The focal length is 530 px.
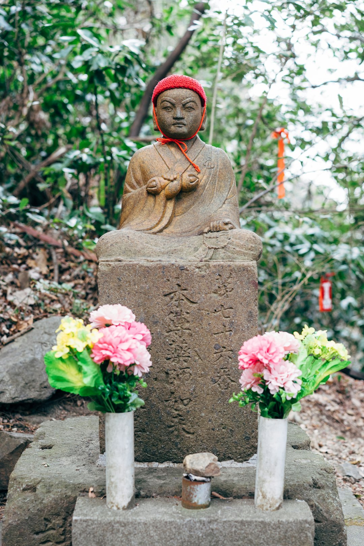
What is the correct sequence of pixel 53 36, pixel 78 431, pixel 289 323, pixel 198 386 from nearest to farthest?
pixel 198 386 → pixel 78 431 → pixel 53 36 → pixel 289 323

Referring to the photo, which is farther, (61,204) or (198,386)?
(61,204)

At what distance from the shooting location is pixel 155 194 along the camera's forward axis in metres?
3.15

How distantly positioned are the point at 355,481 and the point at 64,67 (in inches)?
205

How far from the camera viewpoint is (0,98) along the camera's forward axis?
257 inches

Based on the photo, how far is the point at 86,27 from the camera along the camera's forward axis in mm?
4992

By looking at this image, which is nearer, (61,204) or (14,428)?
(14,428)

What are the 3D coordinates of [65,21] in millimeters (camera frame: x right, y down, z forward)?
(-1158, -2498, 5250)

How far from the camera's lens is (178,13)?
256 inches

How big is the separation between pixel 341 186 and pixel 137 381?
4.72 meters

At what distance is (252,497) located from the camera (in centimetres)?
247

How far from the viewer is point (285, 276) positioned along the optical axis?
20.8 ft

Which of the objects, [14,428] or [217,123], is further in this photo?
[217,123]

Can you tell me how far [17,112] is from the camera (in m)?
6.20

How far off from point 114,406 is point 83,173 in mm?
4023

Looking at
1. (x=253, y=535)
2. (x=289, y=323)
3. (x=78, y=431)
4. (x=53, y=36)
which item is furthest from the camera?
(x=289, y=323)

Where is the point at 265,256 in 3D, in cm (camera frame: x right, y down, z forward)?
(103, -20, 647)

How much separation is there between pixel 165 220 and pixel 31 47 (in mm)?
3773

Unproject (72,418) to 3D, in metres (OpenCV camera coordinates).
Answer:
(-0.77, 1.02, 3.71)

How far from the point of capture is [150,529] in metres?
2.16

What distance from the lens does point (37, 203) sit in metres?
6.55

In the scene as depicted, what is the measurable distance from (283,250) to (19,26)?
3.69 m

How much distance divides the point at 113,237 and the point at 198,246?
0.47 m
